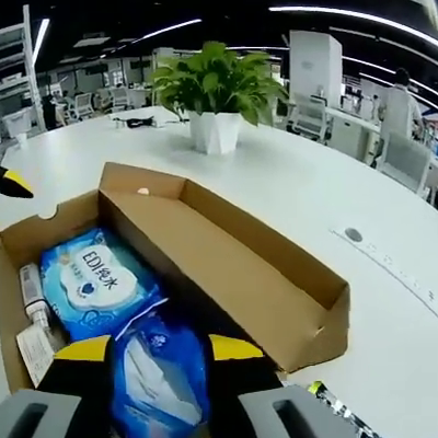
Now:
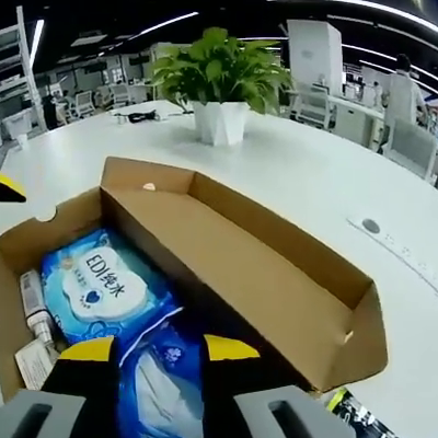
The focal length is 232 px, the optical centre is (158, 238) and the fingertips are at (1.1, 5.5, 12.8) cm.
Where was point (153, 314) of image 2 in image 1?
[141, 304]
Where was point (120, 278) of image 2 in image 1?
[114, 273]
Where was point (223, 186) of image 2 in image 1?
[213, 194]
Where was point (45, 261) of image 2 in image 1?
[44, 256]
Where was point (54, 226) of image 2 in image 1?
[54, 223]
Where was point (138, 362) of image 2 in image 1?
[127, 347]
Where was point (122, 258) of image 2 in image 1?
[115, 256]
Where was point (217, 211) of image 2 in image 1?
[205, 217]
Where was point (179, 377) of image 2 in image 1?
[163, 360]
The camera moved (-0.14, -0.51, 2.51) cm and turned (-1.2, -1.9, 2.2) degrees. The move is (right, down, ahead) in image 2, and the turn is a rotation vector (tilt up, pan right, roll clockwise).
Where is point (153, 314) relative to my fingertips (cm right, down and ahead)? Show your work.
Same point in image 1: (141, 304)
Lens distortion: small
Corrected for the turn = (141, 304) rotated by (1.2, 1.9, -2.2) degrees = (151, 299)
Shift in y = 299 - 314 = -15 px
Pixels from centre = 299 - 238 = 61 px
Depth = (focal length * move down - pixels from centre * move ahead) / shift = (232 * (-0.51) - 61 * 2.51) / (-15) = (-118.32 - 153.11) / (-15) = -271.43 / (-15) = 18.1 cm
Right of the camera ≈ -0.5 cm
Down from the camera ≈ 6.2 cm
Offset = (right, down, depth) - fingertips = (-0.5, 6.2, 18.1) - (1.1, 5.5, 12.8) = (-1.6, 0.7, 5.3) cm
Between the fingers? no
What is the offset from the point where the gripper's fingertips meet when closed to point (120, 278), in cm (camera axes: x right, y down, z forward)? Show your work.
Same point in image 1: (114, 273)
Lens distortion: small
Corrected for the turn = (114, 273) rotated by (1.2, 1.9, -2.2) degrees = (123, 269)
Shift in y = 269 - 278 = -9 px, too small to triangulate
Depth by eye ≈ 22.2 cm
Right of the camera ≈ -3.7 cm
Down from the camera ≈ 4.0 cm
Offset = (right, down, depth) - fingertips = (-3.7, 4.0, 22.2) - (1.1, 5.5, 12.8) = (-4.8, -1.5, 9.4) cm
Between the fingers? no
